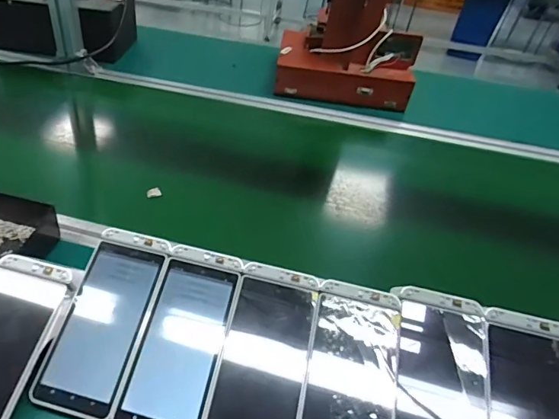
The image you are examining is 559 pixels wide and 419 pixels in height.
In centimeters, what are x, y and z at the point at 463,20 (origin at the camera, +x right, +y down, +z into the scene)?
(96.2, -101.4, 246.8)

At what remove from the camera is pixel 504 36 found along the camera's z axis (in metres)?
2.506

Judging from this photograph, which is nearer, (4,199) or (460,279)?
(4,199)

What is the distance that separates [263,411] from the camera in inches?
15.14

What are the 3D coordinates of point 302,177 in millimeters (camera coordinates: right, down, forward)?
(48, -74, 1024)

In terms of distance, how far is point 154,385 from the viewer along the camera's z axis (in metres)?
0.387

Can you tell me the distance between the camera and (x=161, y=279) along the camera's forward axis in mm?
435

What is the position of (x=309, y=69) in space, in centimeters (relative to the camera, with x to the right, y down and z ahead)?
(5.2, -26.8, 84.2)

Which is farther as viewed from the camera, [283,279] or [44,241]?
[44,241]

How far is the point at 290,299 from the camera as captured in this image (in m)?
0.439

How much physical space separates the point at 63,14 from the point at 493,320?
33.89 inches

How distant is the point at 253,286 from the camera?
0.446 metres

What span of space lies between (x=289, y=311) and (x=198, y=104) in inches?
24.31

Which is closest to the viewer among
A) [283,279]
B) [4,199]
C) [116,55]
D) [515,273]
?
[283,279]

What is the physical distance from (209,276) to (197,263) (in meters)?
0.019

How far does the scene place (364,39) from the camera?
2.767ft

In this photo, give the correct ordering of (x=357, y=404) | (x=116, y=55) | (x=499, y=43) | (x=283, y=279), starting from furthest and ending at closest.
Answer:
(x=499, y=43) > (x=116, y=55) > (x=283, y=279) > (x=357, y=404)

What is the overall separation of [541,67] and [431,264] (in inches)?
78.08

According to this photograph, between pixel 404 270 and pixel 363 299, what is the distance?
0.518 metres

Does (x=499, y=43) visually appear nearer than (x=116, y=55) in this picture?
No

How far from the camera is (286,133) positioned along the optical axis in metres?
0.936

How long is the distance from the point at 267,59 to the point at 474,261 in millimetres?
555

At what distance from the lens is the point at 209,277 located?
44.2cm
